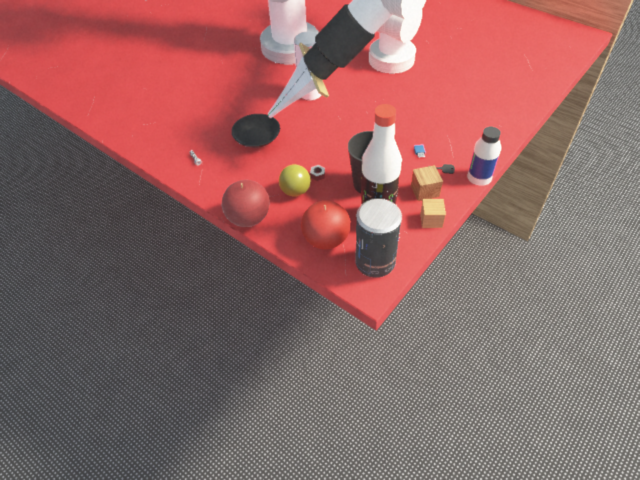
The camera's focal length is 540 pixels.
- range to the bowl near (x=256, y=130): 1094 millimeters.
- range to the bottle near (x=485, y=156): 930 millimeters.
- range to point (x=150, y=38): 1325 millimeters.
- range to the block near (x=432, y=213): 901 millimeters.
